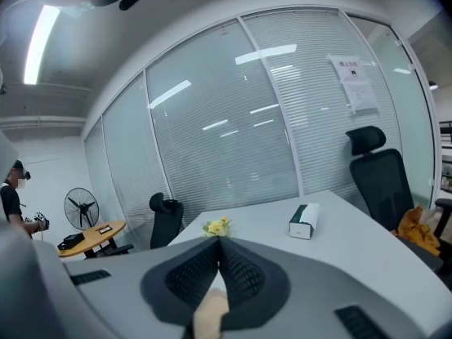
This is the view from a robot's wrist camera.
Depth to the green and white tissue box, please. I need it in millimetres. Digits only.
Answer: 391
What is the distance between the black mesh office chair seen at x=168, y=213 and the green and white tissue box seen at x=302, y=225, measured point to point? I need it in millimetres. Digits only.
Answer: 944
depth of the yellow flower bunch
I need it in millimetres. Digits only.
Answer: 563
